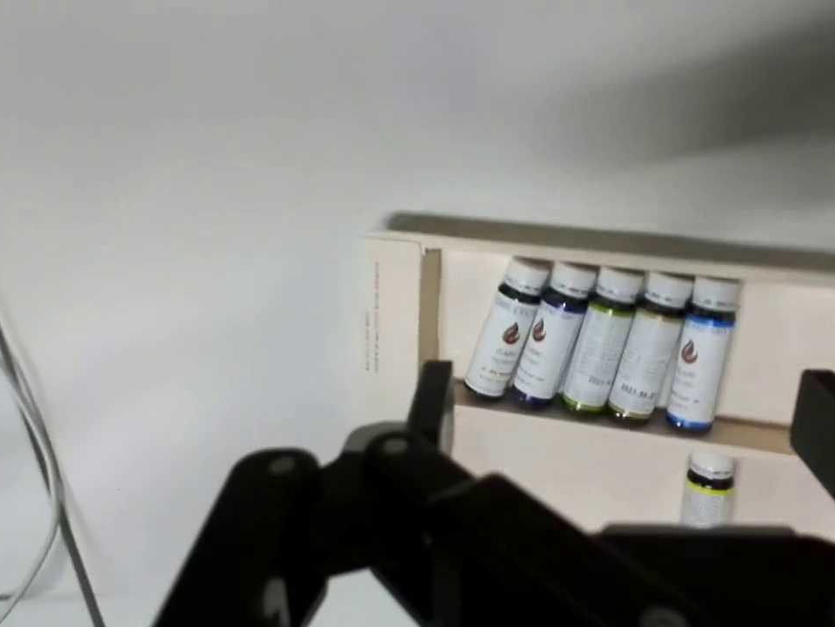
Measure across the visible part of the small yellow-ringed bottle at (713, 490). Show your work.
Physical size ≈ 2.5 cm
Edges: (684, 487), (733, 493)
Size in the image = sqrt((733 - 684)^2 + (493 - 487)^2) = 49 px
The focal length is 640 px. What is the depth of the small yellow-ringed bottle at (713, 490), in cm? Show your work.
Depth = focal length * physical size / size in the image = 640 * 2.5 / 49 = 32.7 cm
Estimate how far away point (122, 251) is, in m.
0.41
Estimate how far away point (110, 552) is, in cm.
47.2
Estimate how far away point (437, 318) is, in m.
0.36
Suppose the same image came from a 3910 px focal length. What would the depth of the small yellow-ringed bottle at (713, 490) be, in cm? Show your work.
Depth = focal length * physical size / size in the image = 3910 * 2.5 / 49 = 199.5 cm
